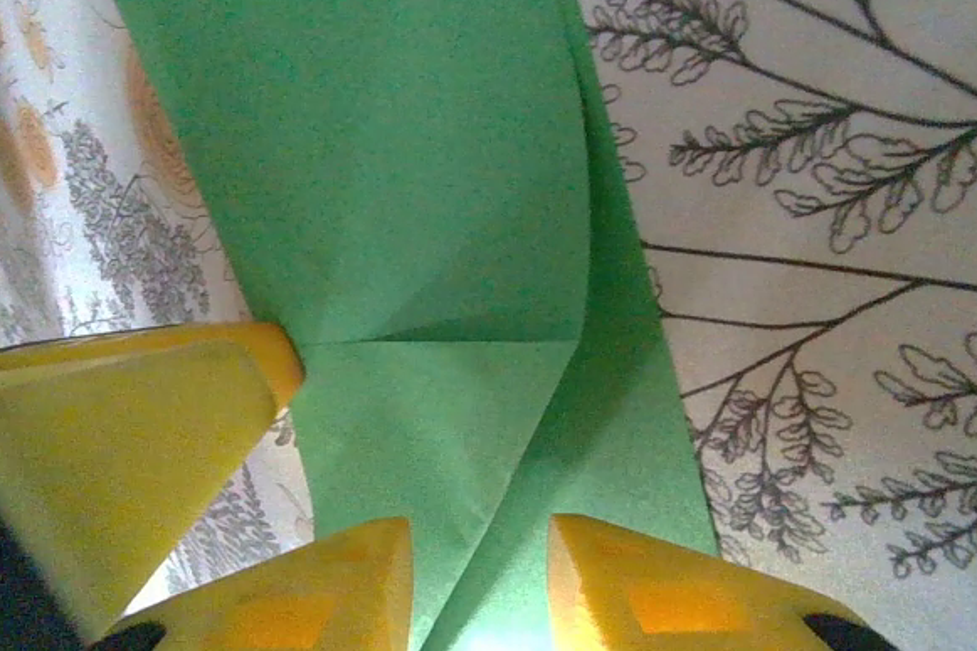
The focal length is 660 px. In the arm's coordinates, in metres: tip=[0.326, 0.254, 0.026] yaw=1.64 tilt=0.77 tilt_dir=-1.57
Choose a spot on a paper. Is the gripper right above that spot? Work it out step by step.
Paper: at (369, 63)
Where the gripper would land: (537, 502)
Error right in the image ≈ -0.031 m
Error up in the image ≈ 0.064 m
Image right, in the arm's axes = (cos(yaw), sin(yaw)) = (cos(1.64), sin(1.64)) = (-0.069, 0.998)
Image up, in the arm's axes = (-sin(yaw), cos(yaw)) = (-0.998, -0.069)
Move = error right × image right + error up × image up = -0.031 × (-0.069, 0.998) + 0.064 × (-0.998, -0.069) = (-0.062, -0.035) m
New position = tip + move = (0.326, 0.254) + (-0.062, -0.035) = (0.264, 0.219) m
Length of the move = √((-0.062)² + (-0.035)²) = 0.071 m
Lined up (within 0.02 m)? 0.071 ≥ 0.02, so no
